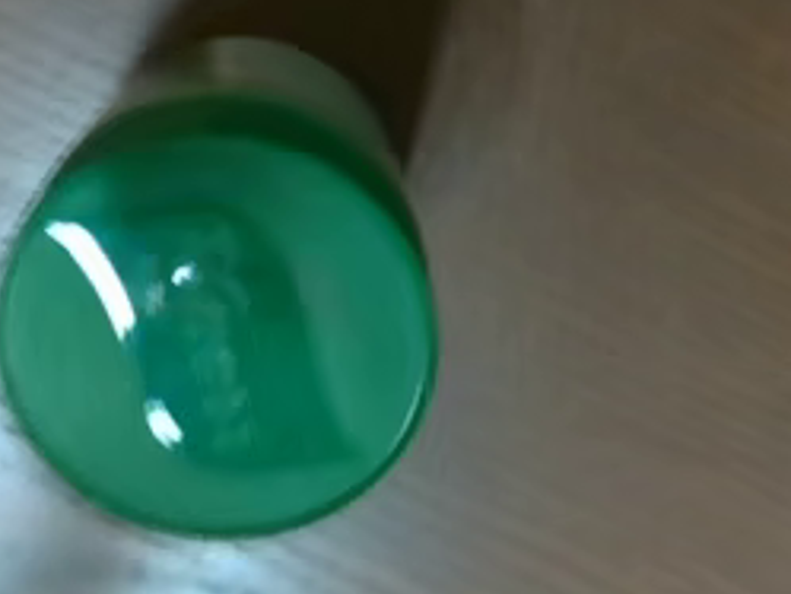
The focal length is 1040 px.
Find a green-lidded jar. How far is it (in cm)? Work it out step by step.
Position in the image: (217, 322)
Edge pixels: (2, 371), (413, 228)
Apparent span = √((413 - 2)² + (371 - 228)²) = 435 px
Physical span ≈ 6.4 cm
Depth = focal length × physical span / apparent span = 1040 × 6.4 / 435 = 15.3 cm
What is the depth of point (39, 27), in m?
0.215
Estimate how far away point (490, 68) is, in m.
0.216
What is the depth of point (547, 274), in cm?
23.4
